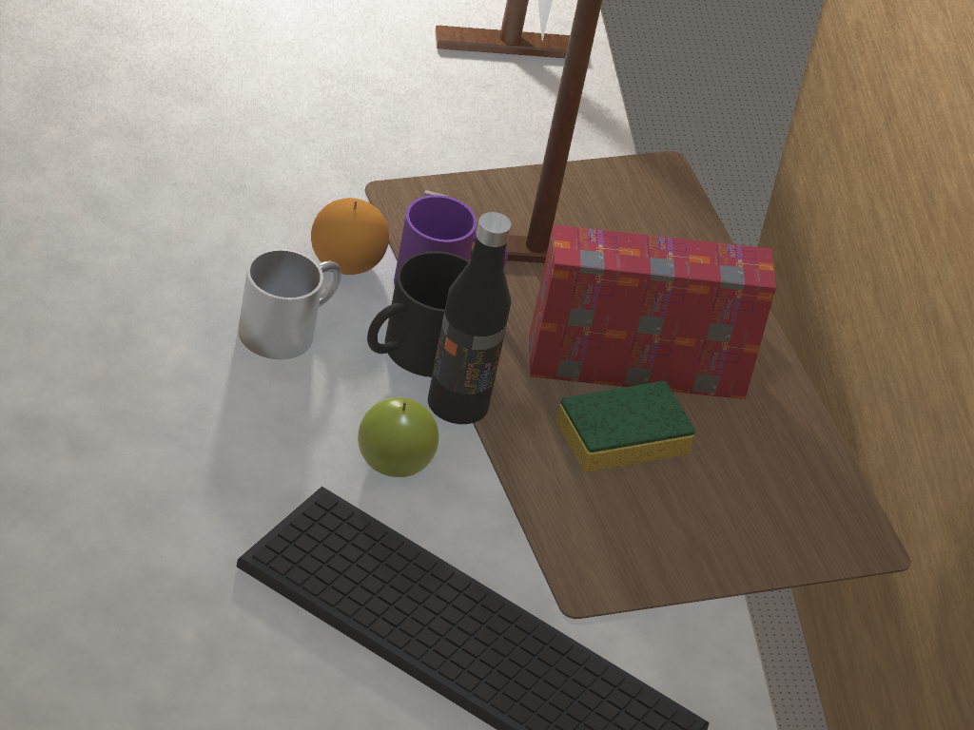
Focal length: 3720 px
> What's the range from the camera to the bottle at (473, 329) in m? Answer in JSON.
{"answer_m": 3.50}
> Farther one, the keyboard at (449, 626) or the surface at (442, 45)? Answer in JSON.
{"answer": "surface at (442, 45)"}
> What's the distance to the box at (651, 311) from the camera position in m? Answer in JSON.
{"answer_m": 3.59}
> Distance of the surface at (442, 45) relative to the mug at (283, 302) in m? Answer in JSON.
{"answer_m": 0.55}
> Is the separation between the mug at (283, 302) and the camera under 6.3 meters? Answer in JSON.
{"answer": true}
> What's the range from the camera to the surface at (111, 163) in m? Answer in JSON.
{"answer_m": 3.79}
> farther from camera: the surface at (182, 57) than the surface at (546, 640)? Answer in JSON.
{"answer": true}
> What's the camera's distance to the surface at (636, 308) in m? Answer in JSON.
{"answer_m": 3.58}
